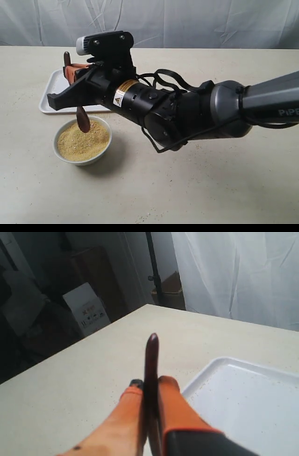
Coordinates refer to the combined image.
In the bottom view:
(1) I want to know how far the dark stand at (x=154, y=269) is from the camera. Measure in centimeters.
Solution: Around 88.7 cm
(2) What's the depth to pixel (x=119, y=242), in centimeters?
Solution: Around 152.8 cm
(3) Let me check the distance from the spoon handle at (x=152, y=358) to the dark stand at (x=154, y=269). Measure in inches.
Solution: Around 32.4 in
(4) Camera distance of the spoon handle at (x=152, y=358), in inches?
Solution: Around 4.2 in
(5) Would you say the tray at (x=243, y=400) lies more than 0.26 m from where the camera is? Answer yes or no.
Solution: Yes
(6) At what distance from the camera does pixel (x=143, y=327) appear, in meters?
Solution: Around 0.698 m
